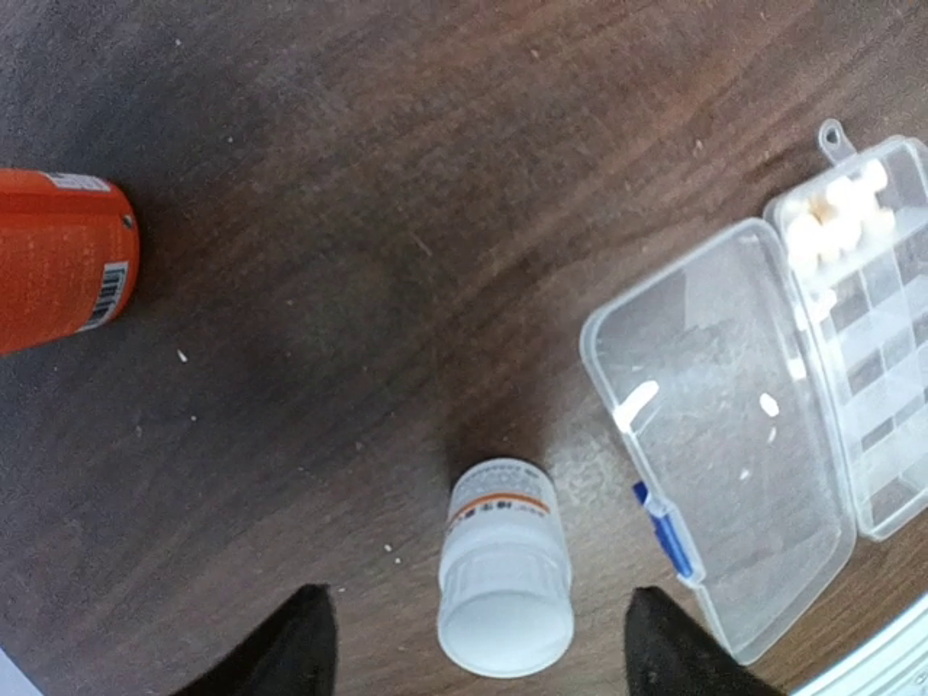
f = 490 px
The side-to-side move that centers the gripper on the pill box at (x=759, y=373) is 8.5 cm right.
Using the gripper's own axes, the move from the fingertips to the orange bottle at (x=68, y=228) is 11.4 cm left, 8.0 cm up and 4.1 cm forward.
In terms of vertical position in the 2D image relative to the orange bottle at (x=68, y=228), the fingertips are further down.
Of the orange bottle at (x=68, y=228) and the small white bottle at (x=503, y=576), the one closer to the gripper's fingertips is the small white bottle.
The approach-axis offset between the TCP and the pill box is 5.8 cm.
